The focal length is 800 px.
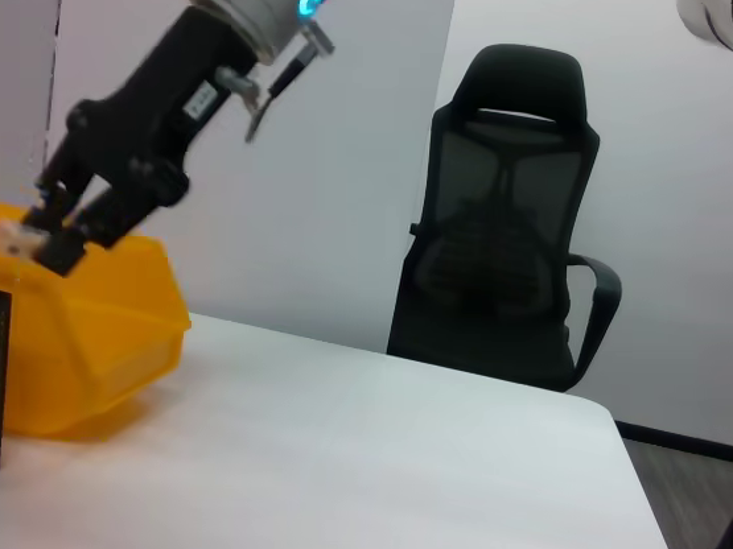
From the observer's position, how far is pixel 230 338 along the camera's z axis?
0.797m

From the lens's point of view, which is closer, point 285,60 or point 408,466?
point 408,466

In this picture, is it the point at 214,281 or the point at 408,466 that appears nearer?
the point at 408,466

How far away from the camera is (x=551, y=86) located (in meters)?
2.290

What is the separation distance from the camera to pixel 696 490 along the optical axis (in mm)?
2607

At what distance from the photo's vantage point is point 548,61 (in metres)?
2.291

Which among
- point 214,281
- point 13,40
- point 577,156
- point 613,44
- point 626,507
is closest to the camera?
point 626,507

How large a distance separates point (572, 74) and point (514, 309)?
68.2cm

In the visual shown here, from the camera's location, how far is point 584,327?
106.37 inches

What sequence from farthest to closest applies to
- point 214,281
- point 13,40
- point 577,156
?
point 577,156, point 214,281, point 13,40

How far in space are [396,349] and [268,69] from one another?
3.929 feet

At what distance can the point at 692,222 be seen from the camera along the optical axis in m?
2.656

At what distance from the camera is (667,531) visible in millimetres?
2297

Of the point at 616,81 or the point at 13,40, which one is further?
the point at 616,81

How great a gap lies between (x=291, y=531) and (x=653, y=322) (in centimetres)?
249.4

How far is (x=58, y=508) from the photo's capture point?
44.9 centimetres

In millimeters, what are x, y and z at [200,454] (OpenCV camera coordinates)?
(-113, 122, 543)

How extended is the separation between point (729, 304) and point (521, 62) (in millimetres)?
1120

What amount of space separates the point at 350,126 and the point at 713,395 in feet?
7.769

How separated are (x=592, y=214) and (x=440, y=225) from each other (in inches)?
24.73

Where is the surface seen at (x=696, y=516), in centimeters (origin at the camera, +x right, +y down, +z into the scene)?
(97.3, 71.7, 241.5)

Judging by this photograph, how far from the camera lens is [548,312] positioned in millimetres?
2311

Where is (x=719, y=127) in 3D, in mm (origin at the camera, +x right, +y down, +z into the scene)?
(1106, -463, 2582)
